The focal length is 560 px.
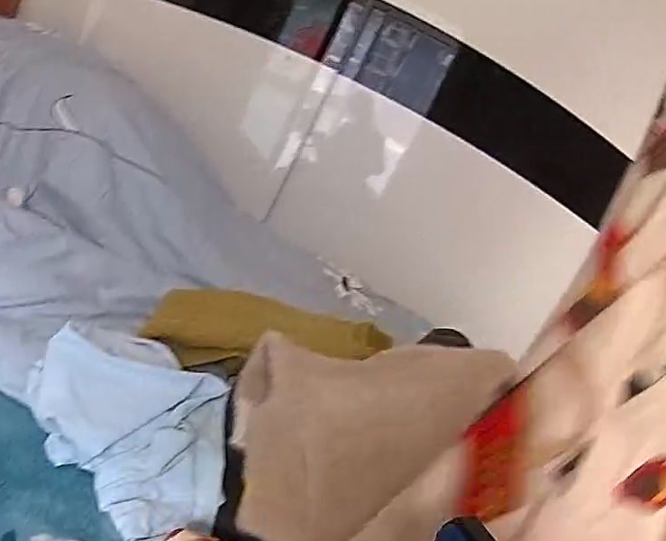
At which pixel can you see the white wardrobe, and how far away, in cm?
(370, 16), 161.1 cm

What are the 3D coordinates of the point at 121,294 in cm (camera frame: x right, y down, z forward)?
(-27.2, 2.8, 67.8)

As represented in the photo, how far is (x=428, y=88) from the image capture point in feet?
5.49

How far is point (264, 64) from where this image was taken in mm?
1633

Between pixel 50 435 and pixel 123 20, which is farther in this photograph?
pixel 123 20

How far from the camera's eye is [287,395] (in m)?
0.52

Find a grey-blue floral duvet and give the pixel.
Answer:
[9, 205]

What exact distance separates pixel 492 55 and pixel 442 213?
21.60 inches

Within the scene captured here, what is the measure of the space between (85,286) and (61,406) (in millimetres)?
234

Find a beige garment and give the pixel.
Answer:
(333, 429)

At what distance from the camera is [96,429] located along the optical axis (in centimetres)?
44.0

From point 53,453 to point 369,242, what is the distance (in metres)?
1.41

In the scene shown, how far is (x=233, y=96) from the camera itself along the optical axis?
1.65m

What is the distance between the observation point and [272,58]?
1.63 metres

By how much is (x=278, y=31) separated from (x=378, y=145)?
0.47m

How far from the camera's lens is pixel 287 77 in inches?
64.85

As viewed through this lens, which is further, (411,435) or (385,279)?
(385,279)

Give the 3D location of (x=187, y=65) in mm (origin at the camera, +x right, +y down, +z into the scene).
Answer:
(-422, -652, 1614)

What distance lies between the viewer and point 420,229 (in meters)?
1.78
